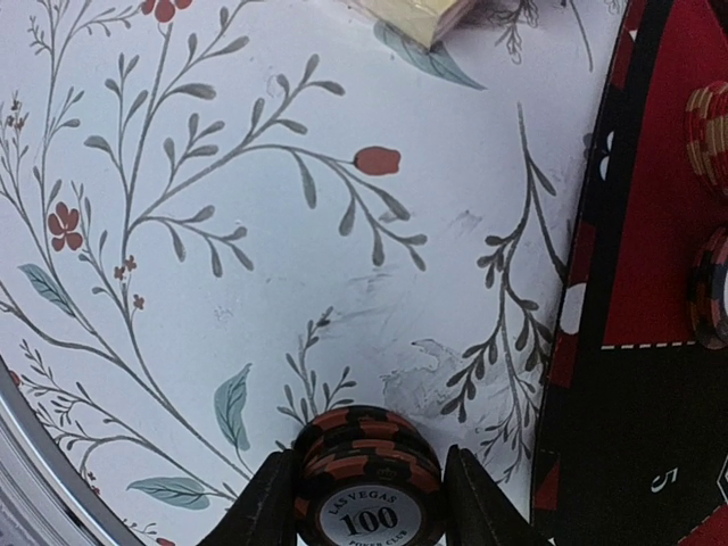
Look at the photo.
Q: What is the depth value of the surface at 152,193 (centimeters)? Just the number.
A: 9.3
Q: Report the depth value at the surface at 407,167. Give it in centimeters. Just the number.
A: 9.2
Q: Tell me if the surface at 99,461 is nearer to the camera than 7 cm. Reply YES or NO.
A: NO
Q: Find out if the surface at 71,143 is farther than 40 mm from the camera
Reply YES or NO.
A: YES
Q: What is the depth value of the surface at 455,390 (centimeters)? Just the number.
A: 10.0
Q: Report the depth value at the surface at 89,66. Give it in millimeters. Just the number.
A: 87
